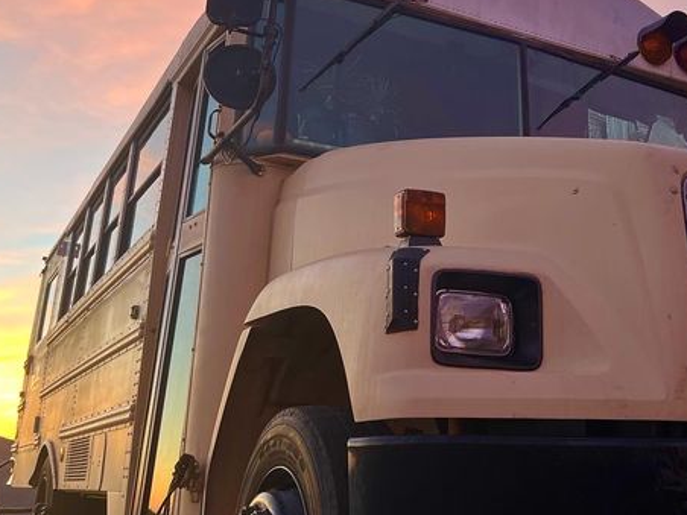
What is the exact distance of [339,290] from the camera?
2394mm

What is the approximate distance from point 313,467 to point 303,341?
64 centimetres

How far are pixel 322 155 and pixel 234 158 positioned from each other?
36 cm

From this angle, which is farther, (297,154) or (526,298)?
(297,154)

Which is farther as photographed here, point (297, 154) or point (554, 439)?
point (297, 154)

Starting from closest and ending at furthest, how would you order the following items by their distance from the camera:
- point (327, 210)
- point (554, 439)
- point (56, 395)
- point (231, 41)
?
point (554, 439)
point (327, 210)
point (231, 41)
point (56, 395)

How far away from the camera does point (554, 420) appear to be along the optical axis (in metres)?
2.04

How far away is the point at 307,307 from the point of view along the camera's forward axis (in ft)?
8.86

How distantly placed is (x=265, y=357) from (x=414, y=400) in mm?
1059

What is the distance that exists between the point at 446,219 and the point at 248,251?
1.12 metres

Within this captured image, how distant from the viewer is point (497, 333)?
2.10m

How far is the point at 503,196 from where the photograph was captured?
2361 mm

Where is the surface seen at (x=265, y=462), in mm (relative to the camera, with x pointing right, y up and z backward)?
(-212, -563, -2691)

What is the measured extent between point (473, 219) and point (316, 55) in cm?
114

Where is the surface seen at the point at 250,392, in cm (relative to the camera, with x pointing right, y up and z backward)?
(-29, -42, -308)

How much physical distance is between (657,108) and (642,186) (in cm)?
191

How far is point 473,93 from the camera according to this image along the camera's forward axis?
343 centimetres

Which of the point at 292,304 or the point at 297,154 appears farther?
the point at 297,154

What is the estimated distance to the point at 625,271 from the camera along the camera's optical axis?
2131 millimetres

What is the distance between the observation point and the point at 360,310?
2251 millimetres

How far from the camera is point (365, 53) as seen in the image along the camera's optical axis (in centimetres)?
331

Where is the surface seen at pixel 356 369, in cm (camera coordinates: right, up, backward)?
(3, -25, -219)

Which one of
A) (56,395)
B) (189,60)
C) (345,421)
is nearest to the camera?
(345,421)
